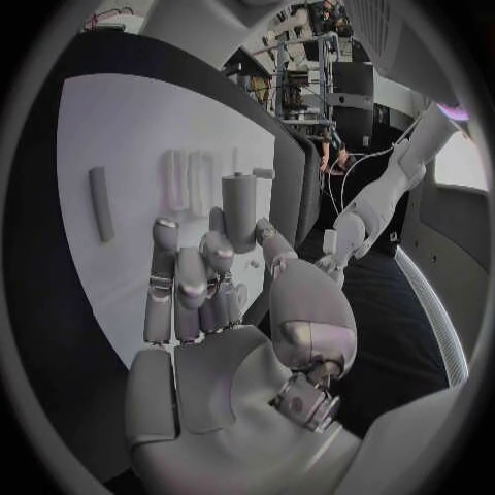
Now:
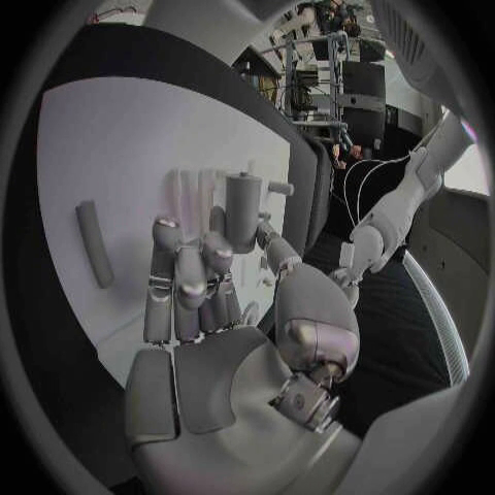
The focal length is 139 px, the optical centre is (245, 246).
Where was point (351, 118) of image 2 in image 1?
[342, 117]
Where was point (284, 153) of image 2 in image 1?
[269, 145]
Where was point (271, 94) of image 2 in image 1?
[263, 94]
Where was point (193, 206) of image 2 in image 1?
[184, 183]
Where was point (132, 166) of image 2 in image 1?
[135, 144]
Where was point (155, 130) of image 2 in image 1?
[154, 117]
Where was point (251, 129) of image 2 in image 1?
[236, 121]
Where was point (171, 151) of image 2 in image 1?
[167, 135]
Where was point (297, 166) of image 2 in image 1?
[283, 159]
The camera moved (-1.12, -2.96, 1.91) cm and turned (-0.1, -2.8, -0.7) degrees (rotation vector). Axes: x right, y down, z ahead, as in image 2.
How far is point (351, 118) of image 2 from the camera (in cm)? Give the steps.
In image 1: (342, 117)
Lens distortion: too large to triangulate
Estimated depth ≈ 67.0 cm
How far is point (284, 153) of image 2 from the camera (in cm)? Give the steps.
In image 1: (269, 145)
Lens distortion: too large to triangulate
Estimated depth ≈ 27.4 cm
